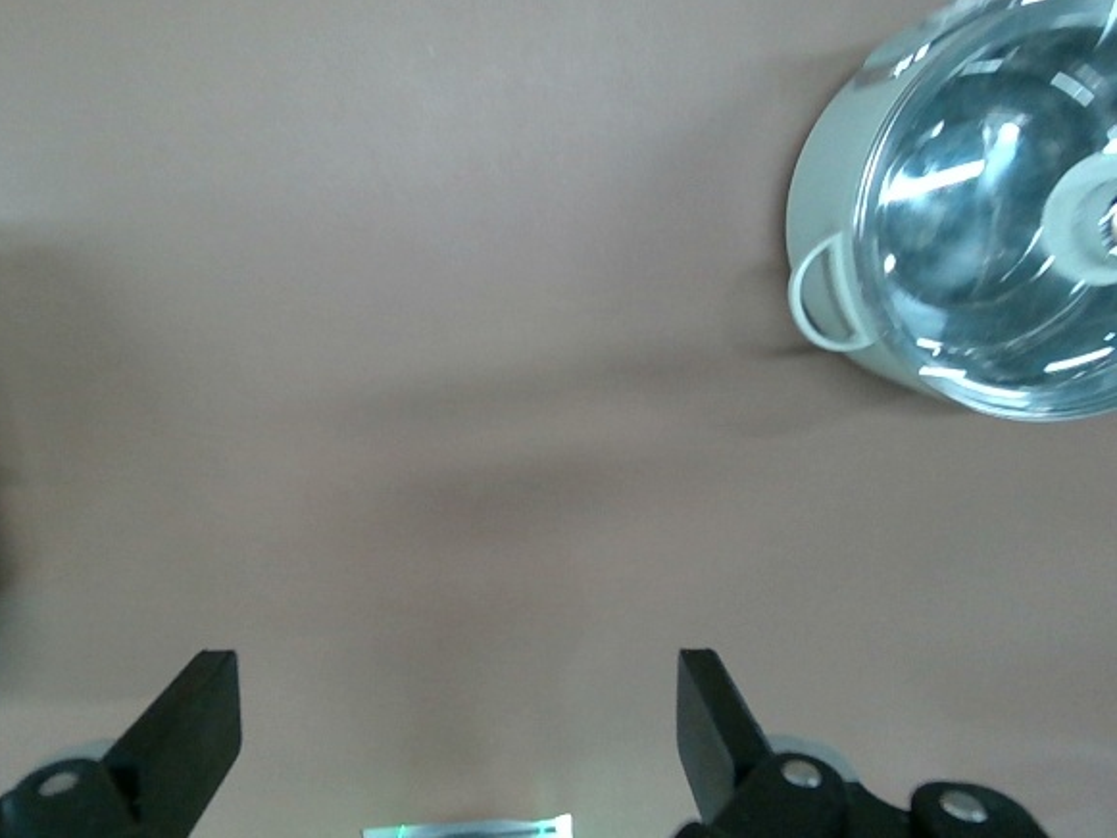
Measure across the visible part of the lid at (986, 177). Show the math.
Real size ≈ 22.6 cm
Edge pixels: (986, 8), (986, 410)
Size in the image = 410 − 8 = 402 px
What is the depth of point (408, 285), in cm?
57.0
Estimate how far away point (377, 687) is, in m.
0.651
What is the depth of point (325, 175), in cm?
55.4
